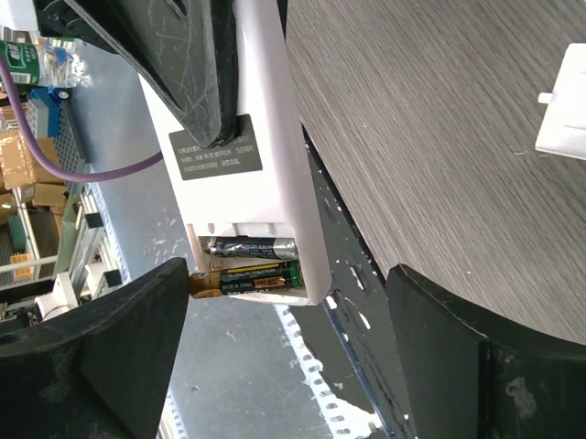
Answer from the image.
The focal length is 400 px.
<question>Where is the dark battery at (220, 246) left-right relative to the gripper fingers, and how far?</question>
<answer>Around 25 millimeters to the left.</answer>
